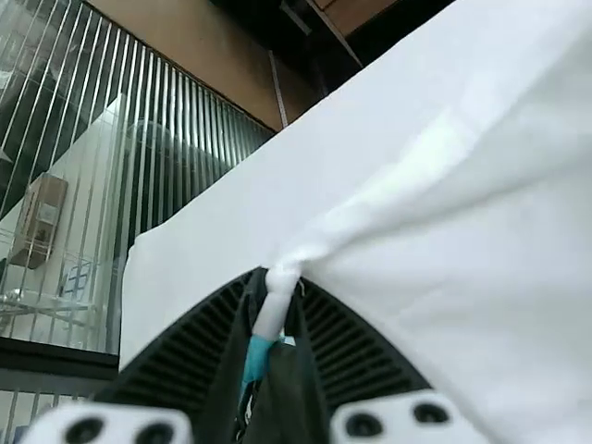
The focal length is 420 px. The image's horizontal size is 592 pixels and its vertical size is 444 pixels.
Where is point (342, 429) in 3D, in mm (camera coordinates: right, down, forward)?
(8, 36, 73)

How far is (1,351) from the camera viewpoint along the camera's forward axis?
0.547m

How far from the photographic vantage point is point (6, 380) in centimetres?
56.4

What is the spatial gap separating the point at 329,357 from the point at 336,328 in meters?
0.011

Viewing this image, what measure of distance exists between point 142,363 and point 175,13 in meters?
1.563

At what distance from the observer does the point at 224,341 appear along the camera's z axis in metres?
0.099

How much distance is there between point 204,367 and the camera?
0.090m

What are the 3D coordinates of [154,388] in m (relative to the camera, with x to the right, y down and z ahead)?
(-0.028, 0.033, 0.084)

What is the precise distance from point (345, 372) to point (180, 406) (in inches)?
1.33

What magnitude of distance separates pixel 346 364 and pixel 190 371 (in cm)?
3.4

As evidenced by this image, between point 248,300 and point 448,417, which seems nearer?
point 448,417

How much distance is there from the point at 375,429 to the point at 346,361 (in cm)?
1.9

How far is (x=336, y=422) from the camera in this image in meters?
0.074

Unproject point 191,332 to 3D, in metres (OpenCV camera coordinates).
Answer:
(-0.025, 0.026, 0.099)

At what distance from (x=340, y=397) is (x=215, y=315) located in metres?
0.039

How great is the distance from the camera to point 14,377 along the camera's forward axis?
564mm

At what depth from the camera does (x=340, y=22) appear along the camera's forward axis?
4.413ft

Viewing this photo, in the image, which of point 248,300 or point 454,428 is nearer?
point 454,428

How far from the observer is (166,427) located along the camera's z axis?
7.2 centimetres

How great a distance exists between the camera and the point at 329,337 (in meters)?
0.100
